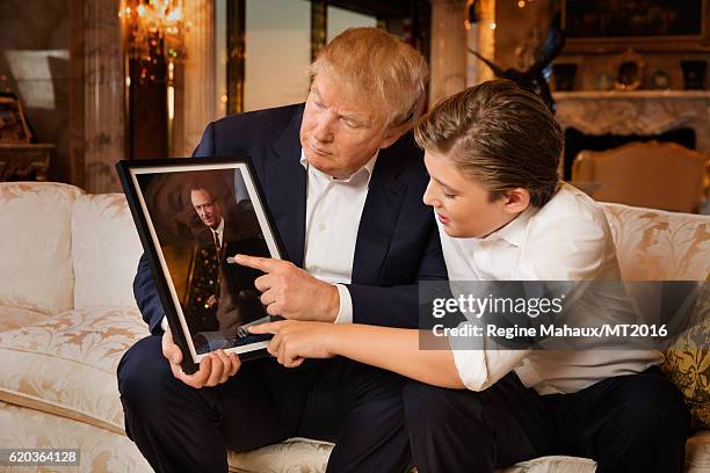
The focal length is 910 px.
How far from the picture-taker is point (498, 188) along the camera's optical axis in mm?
1588

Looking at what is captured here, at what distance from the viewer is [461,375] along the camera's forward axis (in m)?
1.51

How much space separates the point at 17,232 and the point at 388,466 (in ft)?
5.42

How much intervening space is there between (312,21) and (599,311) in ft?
24.0

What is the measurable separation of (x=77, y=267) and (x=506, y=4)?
6572 millimetres

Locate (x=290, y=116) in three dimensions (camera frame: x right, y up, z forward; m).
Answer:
(-0.14, 0.26, 1.98)

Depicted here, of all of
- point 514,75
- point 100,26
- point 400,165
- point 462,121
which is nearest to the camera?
point 462,121

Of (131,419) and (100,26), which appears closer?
(131,419)

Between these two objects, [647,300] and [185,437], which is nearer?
[185,437]

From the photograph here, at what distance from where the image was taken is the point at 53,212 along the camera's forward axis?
9.36ft

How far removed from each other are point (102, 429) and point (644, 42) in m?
7.51

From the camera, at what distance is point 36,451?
2223 mm

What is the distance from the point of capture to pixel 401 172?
6.39 feet

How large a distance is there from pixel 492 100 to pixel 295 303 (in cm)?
51

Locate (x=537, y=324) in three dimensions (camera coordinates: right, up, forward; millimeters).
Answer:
(318, -153, 1578)

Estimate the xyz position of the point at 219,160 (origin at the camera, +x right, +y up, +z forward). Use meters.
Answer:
(-0.26, 0.14, 1.72)

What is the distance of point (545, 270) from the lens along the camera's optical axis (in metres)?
1.54

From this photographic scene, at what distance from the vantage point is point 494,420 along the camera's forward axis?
1.61 meters

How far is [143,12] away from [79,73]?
2.16 feet

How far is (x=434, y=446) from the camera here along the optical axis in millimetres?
1519

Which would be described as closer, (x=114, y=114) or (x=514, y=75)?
(x=514, y=75)

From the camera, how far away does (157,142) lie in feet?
23.7

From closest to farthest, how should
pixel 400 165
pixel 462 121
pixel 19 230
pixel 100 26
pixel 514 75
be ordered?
1. pixel 462 121
2. pixel 400 165
3. pixel 19 230
4. pixel 514 75
5. pixel 100 26
